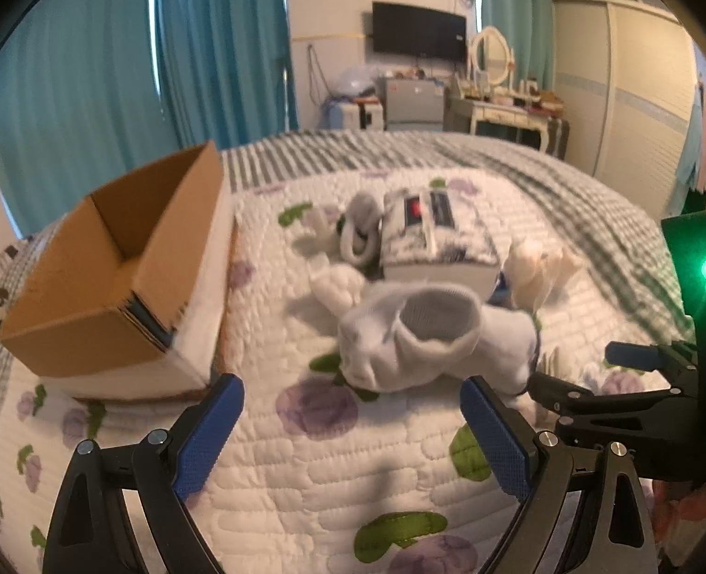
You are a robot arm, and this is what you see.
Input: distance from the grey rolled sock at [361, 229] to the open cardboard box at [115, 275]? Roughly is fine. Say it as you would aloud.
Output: thirty-one centimetres
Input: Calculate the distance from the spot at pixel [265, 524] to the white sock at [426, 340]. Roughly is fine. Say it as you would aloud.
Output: fourteen centimetres
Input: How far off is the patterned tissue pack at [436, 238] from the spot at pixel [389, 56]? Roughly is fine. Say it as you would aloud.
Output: two hundred eleven centimetres
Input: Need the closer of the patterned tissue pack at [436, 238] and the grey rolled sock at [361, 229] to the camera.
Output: the patterned tissue pack
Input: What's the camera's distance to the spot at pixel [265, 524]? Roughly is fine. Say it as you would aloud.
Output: eleven centimetres
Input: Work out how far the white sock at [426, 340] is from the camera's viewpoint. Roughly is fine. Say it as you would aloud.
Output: fourteen centimetres
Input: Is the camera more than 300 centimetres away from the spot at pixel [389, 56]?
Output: no
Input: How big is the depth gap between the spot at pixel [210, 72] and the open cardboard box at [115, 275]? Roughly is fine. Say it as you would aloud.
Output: one hundred fourteen centimetres
